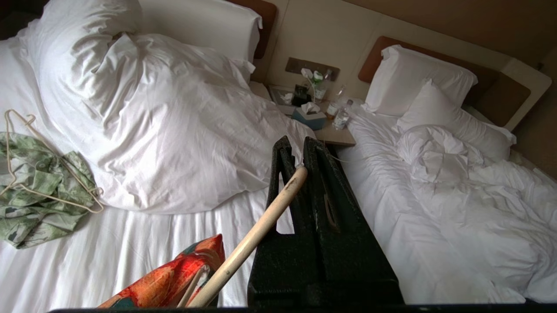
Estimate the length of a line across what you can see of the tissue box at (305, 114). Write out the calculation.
Real size ~ 18.6 cm
Edges: (295, 109), (324, 124)
Apparent size = sqrt((324 - 295)**2 + (124 - 109)**2) = 33 px
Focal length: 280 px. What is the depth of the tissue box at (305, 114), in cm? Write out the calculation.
Distance from the camera = focal length * real size / apparent size = 280 * 18.6 / 33 = 157.8 cm
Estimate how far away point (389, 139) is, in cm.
158.9
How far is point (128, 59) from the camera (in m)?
0.781
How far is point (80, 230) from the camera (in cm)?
73.9
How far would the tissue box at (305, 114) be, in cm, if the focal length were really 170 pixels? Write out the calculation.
Distance from the camera = focal length * real size / apparent size = 170 * 18.6 / 33 = 95.8 cm
